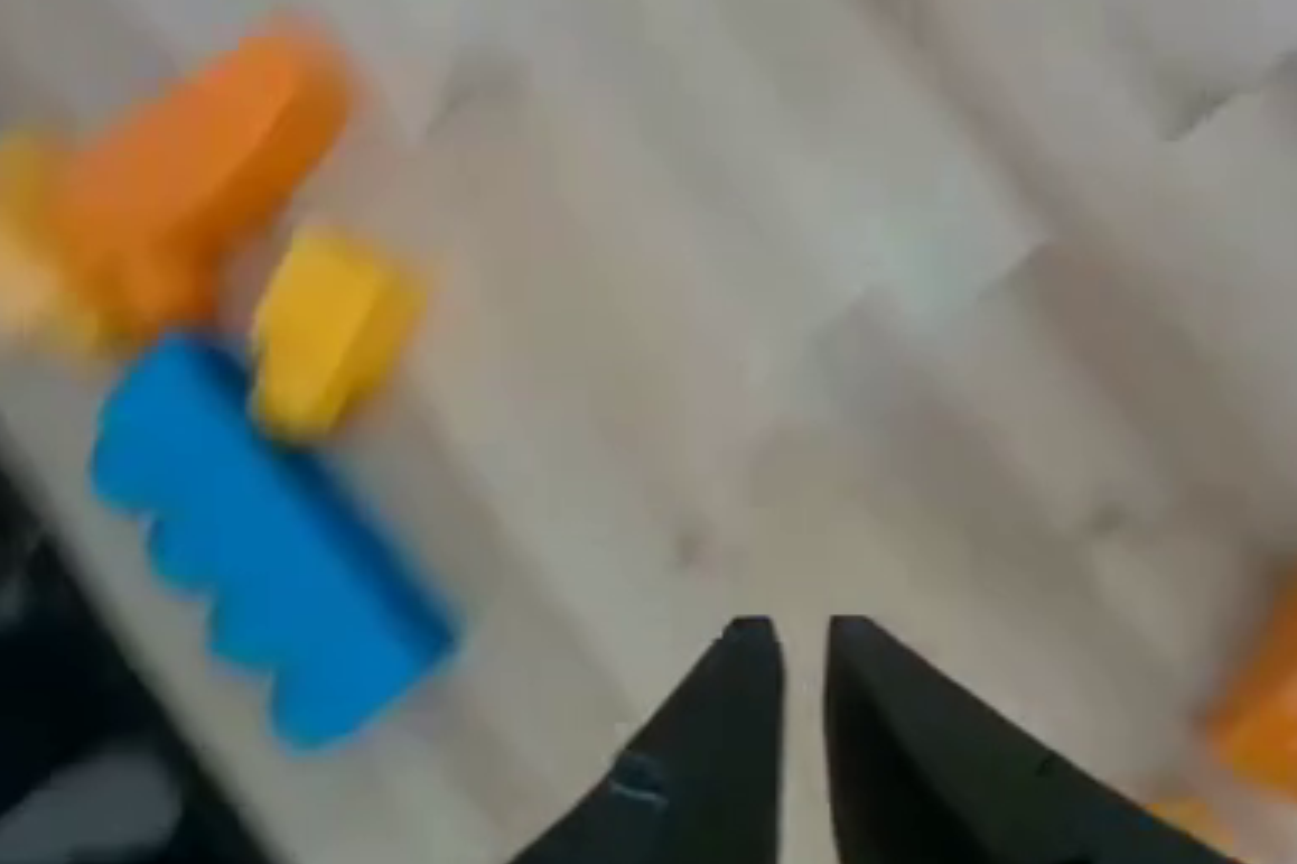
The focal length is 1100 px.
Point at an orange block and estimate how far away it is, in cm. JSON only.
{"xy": [189, 176], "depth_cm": 32.2}
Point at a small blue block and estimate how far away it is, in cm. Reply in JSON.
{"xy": [330, 616], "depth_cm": 32.8}
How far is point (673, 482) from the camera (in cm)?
33.1
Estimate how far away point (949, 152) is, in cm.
30.5
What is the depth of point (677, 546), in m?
0.33
